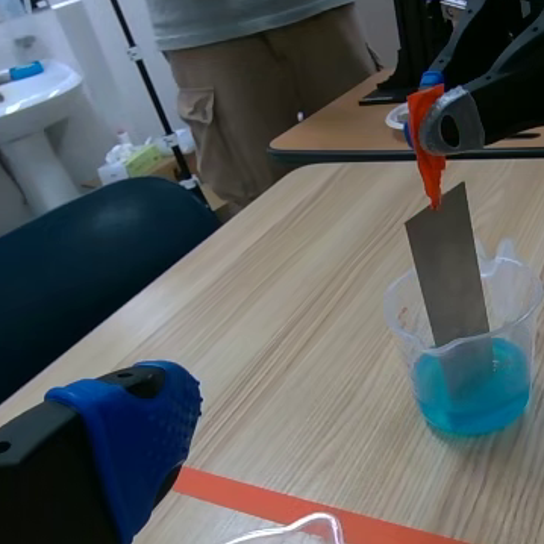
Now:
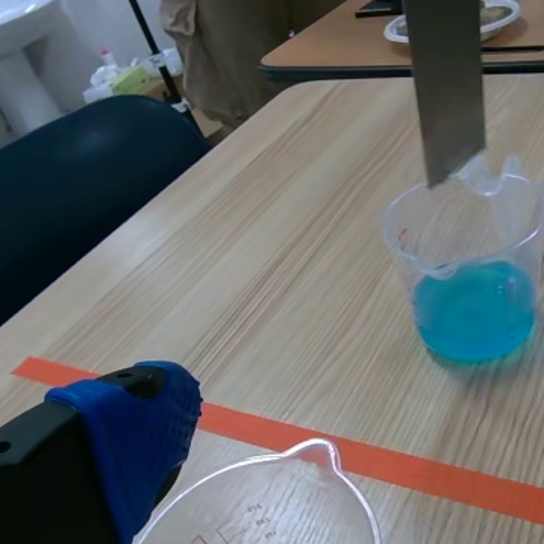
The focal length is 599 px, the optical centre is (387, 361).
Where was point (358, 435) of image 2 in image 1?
[359, 508]
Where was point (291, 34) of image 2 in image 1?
[299, 120]
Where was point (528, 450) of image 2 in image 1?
[525, 524]
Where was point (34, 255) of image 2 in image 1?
[46, 326]
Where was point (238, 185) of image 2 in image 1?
[246, 261]
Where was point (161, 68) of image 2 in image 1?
[173, 148]
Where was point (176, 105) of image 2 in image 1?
[185, 181]
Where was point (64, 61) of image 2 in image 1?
[82, 140]
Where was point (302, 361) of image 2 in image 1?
[304, 433]
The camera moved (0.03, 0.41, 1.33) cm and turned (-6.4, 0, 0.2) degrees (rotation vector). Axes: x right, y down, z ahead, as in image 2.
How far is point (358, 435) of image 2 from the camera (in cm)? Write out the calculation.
In image 1: (359, 508)
Lens distortion: small
With the camera's turn undone = (359, 508) rotated by (6.4, 0, -0.2) degrees = (360, 439)
Parallax in y = 439 - 435 = 4 px, too small to triangulate
Depth by eye: about 34.5 cm
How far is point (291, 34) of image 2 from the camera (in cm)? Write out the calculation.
In image 1: (299, 120)
Lens distortion: small
With the camera's turn undone = (299, 120) rotated by (6.4, 0, -0.2) degrees = (293, 39)
Parallax in y = 39 - 34 = 5 px, too small to triangulate
Depth by eye: about 114.7 cm
